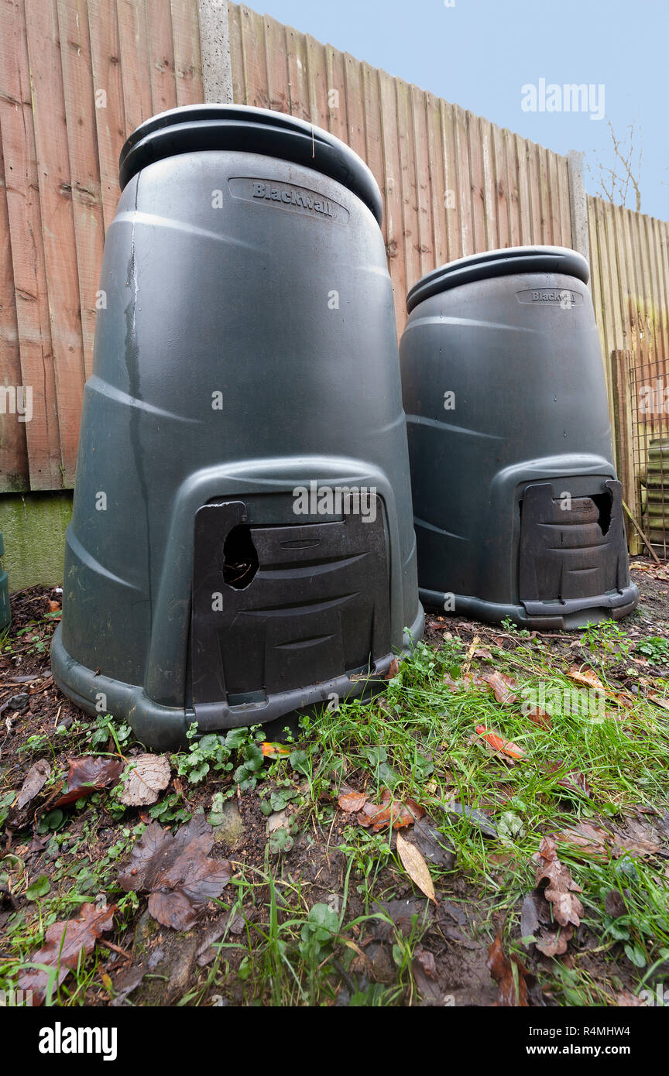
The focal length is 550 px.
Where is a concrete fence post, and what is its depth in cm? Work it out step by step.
Position in the image: (578, 204)
Edge pixels: (574, 149), (588, 264)
Size in pixels = √((588 − 574)² + (264 − 149)²) = 116 px
True size ≈ 56.5 cm
Distance from the camera = focal length × true size / size in pixels = 550 × 56.5 / 116 = 267.9 cm
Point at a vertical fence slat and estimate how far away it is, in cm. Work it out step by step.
Position in the image: (394, 193)
Edge pixels: (383, 71), (400, 331)
Size in pixels = √((400 − 383)² + (331 − 71)²) = 261 px
True size ≈ 98.5 cm
Distance from the camera = focal length × true size / size in pixels = 550 × 98.5 / 261 = 207.6 cm
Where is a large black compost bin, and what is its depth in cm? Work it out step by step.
Position in the image: (238, 437)
Edge pixels: (221, 725), (255, 110)
Size in pixels = √((255 − 221)² + (725 − 110)²) = 616 px
True size ≈ 97.5 cm
Distance from the camera = focal length × true size / size in pixels = 550 × 97.5 / 616 = 87.1 cm
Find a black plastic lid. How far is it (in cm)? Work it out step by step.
Position in the image: (248, 139)
Edge pixels: (138, 128), (365, 165)
Size in pixels = √((365 − 138)² + (165 − 128)²) = 230 px
True size ≈ 37.2 cm
Distance from the camera = focal length × true size / size in pixels = 550 × 37.2 / 230 = 89.0 cm
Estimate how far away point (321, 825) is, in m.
0.751
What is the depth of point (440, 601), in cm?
143.8
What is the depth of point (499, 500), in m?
1.330
